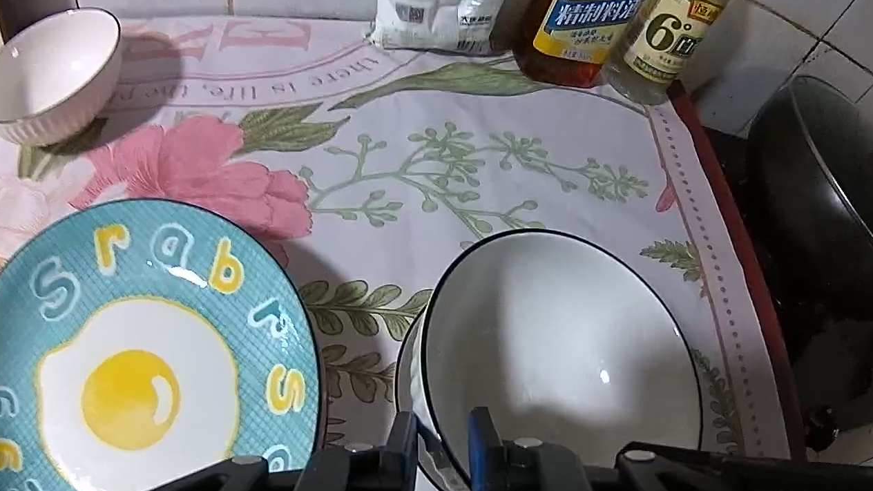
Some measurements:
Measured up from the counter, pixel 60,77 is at 2 centimetres.
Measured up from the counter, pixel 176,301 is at 2 centimetres.
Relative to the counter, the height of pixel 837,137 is 10 centimetres.
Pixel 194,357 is 2 centimetres above the counter.
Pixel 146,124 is 0 centimetres above the counter.
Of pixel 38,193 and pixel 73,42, pixel 73,42 is higher.
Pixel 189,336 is 2 centimetres above the counter.
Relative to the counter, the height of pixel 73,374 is 2 centimetres.
